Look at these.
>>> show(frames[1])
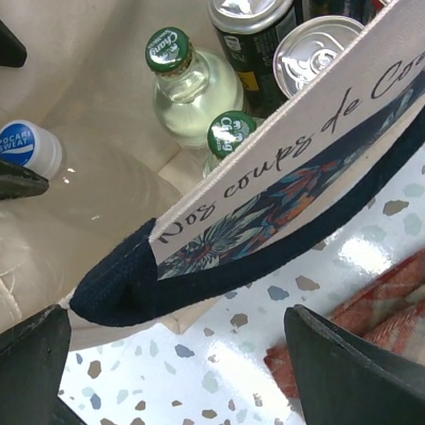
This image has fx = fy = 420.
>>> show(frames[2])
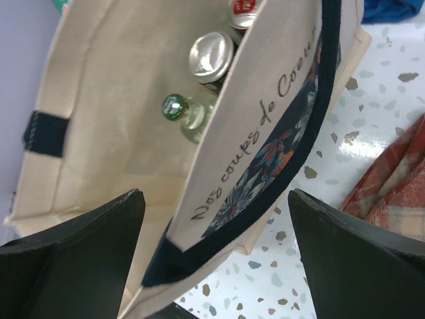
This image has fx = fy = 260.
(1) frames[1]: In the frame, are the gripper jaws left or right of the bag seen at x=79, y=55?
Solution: Right.
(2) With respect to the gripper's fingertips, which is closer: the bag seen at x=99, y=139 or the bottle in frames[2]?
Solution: The bottle.
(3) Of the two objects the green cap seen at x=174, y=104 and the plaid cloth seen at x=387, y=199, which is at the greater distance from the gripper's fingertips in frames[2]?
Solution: The plaid cloth.
